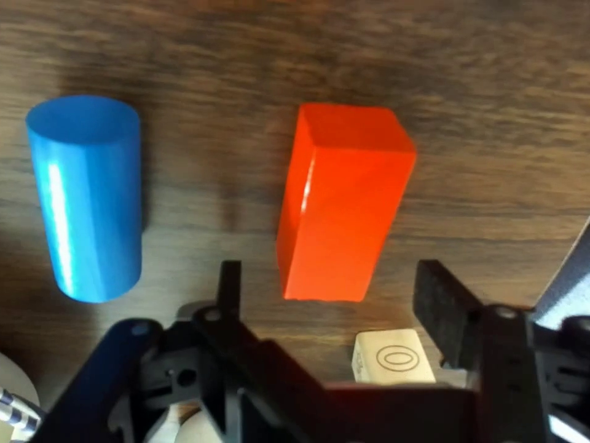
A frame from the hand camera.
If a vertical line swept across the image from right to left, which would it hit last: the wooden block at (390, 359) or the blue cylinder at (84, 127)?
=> the blue cylinder
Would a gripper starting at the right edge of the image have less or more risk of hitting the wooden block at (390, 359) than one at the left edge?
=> more
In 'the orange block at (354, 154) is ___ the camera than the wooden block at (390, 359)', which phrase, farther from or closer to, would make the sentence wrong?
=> farther from
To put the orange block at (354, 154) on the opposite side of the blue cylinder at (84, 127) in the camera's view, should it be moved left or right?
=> left
